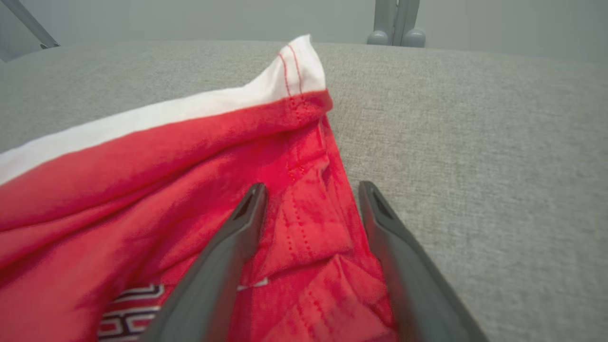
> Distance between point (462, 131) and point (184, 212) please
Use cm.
13.0 cm
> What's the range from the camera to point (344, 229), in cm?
8.4 cm
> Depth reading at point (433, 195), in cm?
9.2 cm
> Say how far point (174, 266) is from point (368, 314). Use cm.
7.2 cm
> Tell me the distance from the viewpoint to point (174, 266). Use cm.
8.8 cm
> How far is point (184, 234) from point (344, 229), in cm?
6.2 cm
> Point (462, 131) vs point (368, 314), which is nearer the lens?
point (368, 314)
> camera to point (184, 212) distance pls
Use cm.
9.2 cm
